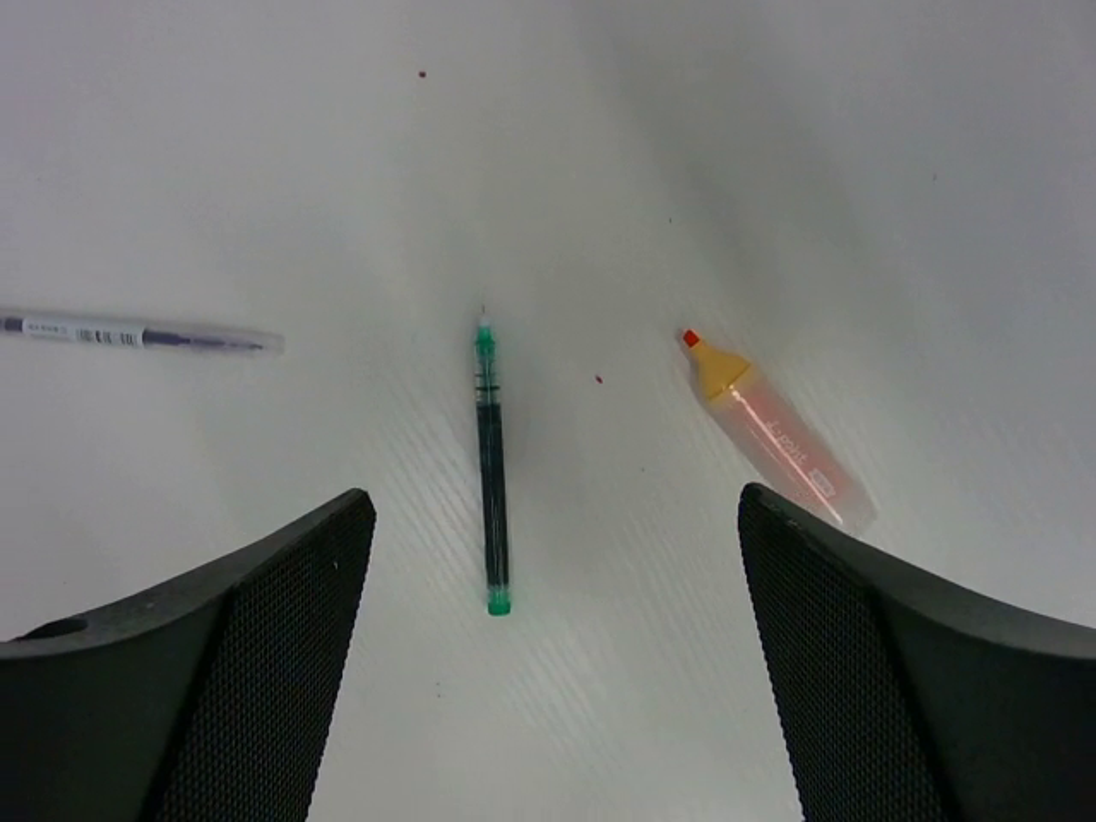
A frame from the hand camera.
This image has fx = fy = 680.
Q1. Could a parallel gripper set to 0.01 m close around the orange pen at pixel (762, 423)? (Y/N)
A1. N

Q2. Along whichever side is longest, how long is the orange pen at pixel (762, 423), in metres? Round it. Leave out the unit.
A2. 0.10

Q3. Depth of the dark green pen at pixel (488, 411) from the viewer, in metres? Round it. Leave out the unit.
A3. 0.27

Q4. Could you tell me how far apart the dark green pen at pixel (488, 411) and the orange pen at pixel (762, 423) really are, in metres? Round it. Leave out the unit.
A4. 0.11

